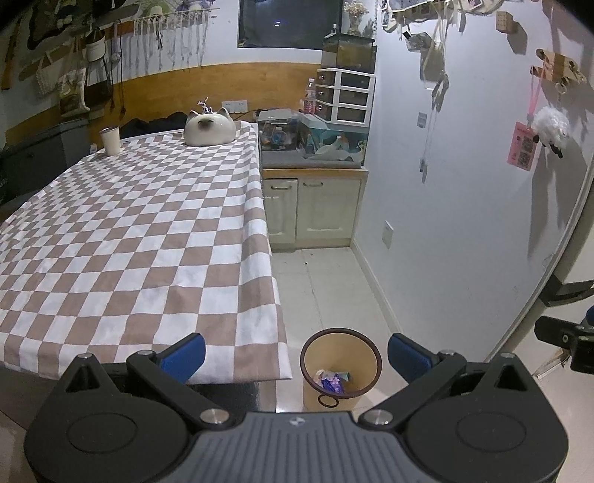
(1) Is the cup @ 111,140 less than 60 centimeters from the camera? Answer yes or no.
Solution: No.
(2) How do the cat-shaped ceramic pot @ 209,128 and pixel 225,454 compare, which is closer to the camera?
Solution: pixel 225,454
(3) nearer the camera? the white wall @ 463,185 or pixel 90,451
Solution: pixel 90,451
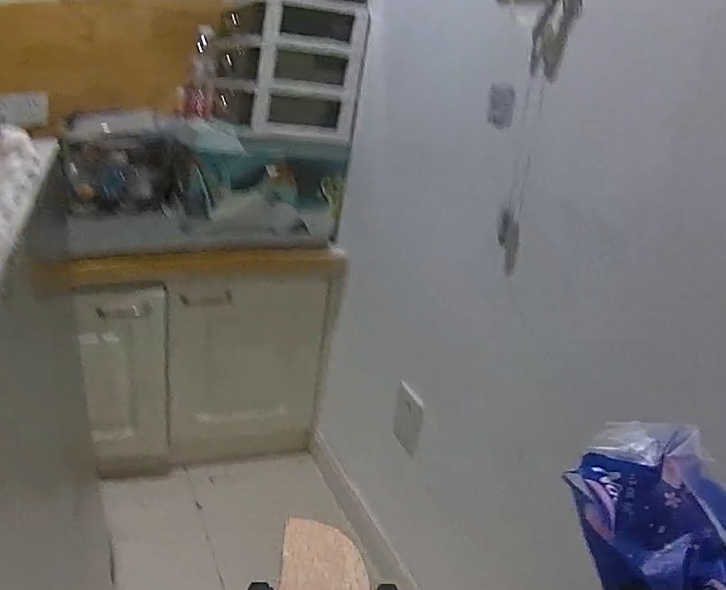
(4) Is the blue plastic wrapper @ 674,521 less than 10 centimeters from the camera? Answer yes or no.
Solution: No.
(5) nearer the camera? pixel 719,164 or pixel 348,116
Solution: pixel 719,164
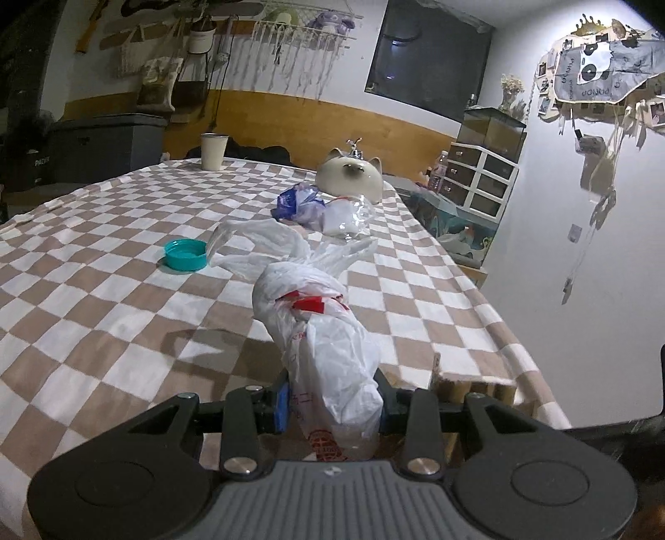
(6) Is the blue-and-white crumpled wrapper @ 297,202 less than 20 centimeters from the camera? Answer yes or no.
Solution: No.
(7) nearer the camera? pixel 396,70 or pixel 297,439
Solution: pixel 297,439
